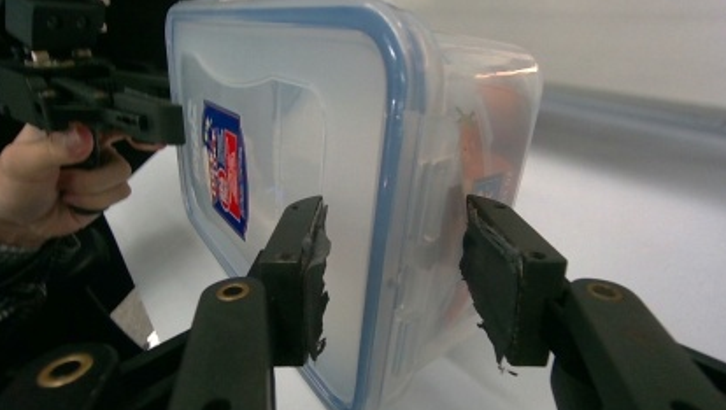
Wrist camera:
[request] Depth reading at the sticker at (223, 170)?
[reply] About 0.208 m from the camera.
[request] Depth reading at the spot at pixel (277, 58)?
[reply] About 0.130 m from the camera.
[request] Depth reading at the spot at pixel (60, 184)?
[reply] About 0.266 m from the camera.
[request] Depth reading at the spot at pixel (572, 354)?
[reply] About 0.066 m from the camera.
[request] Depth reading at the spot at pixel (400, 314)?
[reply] About 0.100 m from the camera.
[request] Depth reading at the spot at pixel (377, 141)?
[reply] About 0.086 m from the camera.
